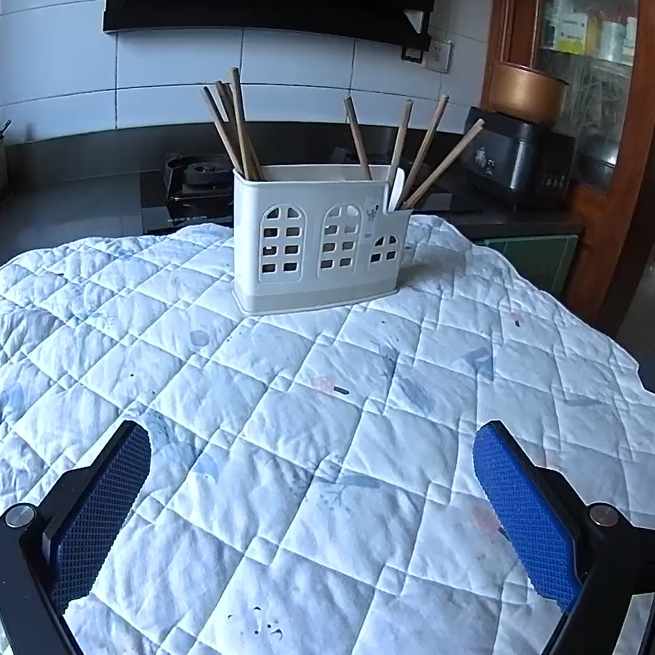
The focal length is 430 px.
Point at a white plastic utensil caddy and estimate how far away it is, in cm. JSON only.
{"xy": [316, 232], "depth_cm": 42.0}
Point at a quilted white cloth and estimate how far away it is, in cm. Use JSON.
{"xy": [312, 586], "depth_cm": 20.7}
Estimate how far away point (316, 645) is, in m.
0.175
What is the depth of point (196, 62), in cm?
95.0
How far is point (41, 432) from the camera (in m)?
0.279
